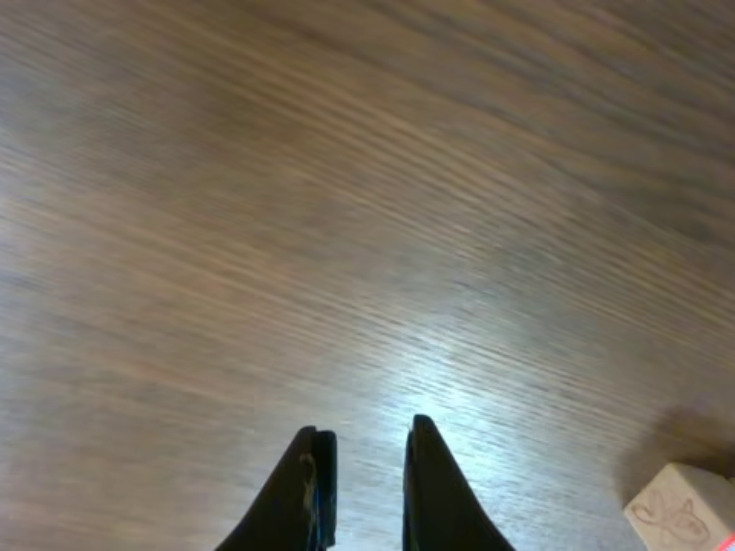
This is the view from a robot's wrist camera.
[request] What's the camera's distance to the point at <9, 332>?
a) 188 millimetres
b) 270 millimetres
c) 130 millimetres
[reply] c
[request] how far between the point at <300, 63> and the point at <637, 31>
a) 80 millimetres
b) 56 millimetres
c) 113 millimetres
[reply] a
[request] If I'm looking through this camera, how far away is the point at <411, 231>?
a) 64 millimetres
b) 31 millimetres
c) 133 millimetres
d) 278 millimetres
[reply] c
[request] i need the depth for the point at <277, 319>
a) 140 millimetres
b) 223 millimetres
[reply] a
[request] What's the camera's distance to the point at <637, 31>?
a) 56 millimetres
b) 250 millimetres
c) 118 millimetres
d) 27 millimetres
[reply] c
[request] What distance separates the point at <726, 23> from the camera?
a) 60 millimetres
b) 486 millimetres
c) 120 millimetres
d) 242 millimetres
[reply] c
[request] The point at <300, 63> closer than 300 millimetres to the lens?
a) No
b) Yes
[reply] b
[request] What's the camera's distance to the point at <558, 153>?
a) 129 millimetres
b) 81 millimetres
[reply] a
